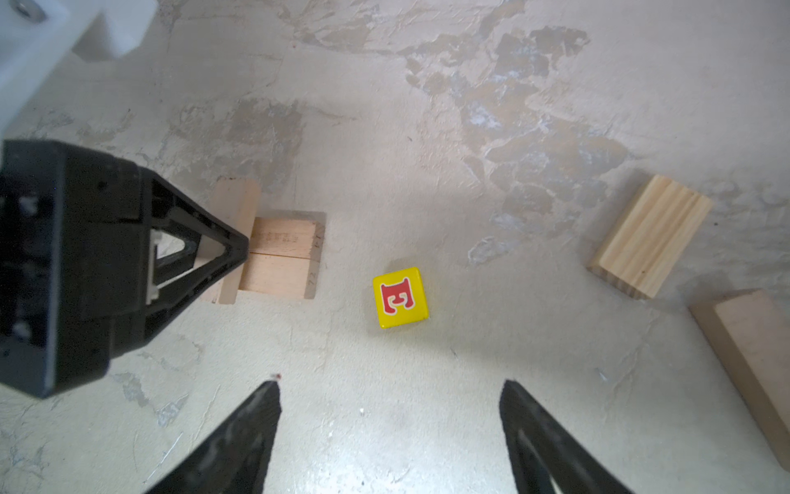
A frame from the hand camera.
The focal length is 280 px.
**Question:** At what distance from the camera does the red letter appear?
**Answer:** 0.162 meters

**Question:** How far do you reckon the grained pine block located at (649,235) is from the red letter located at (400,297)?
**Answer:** 0.137 meters

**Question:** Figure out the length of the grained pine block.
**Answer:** 0.062 meters

